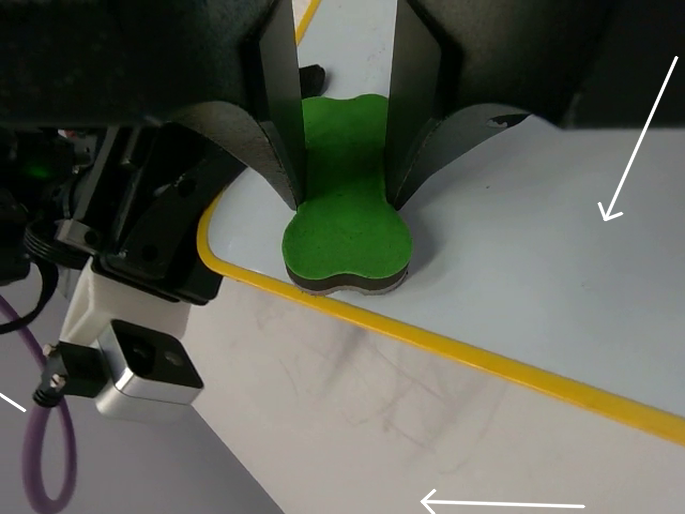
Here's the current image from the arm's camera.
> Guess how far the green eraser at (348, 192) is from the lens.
131 millimetres.
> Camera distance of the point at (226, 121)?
73 millimetres.
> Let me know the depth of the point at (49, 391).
169 millimetres.
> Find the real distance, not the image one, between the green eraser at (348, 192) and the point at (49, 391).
148 millimetres.
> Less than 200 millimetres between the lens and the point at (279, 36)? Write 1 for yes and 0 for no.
1
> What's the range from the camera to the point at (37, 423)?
181 millimetres.
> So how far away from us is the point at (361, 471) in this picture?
394 millimetres.
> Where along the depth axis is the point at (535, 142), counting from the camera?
128 millimetres.
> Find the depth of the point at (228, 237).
185 millimetres.
